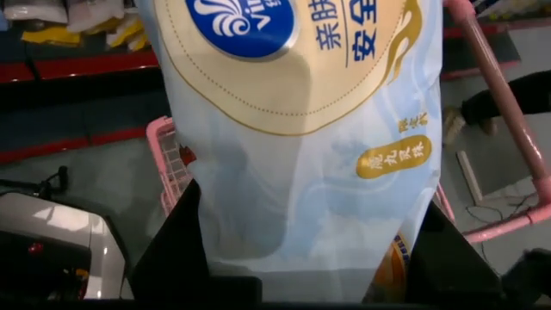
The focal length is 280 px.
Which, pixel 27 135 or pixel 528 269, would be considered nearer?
pixel 27 135

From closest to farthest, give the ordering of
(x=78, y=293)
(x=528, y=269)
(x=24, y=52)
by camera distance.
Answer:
1. (x=24, y=52)
2. (x=78, y=293)
3. (x=528, y=269)

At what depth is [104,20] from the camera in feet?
1.963

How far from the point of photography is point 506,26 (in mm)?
1216

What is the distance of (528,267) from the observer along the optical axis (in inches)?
52.93

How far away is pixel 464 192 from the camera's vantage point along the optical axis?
152.7 cm

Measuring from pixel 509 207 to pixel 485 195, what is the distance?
6.93 inches

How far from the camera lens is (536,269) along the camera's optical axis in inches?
52.31

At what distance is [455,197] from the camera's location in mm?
1501

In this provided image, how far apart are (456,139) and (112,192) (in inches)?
67.68

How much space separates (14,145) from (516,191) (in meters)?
2.402

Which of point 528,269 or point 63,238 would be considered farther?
point 528,269

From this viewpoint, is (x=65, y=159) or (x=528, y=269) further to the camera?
(x=528, y=269)

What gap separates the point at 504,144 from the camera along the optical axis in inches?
67.08

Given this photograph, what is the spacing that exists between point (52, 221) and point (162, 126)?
606mm

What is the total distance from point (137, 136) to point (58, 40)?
0.464m

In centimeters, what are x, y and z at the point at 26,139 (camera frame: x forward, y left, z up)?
(88.9, 78.7, 5.0)

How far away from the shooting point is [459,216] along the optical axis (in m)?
1.483

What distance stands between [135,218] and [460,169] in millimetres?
1627

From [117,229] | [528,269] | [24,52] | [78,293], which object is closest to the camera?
[24,52]

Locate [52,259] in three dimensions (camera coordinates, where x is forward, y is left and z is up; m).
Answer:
(0.758, 0.600, -0.282)

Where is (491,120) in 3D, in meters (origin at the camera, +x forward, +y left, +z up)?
(1.609, -1.260, 0.206)

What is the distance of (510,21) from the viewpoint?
47.56 inches
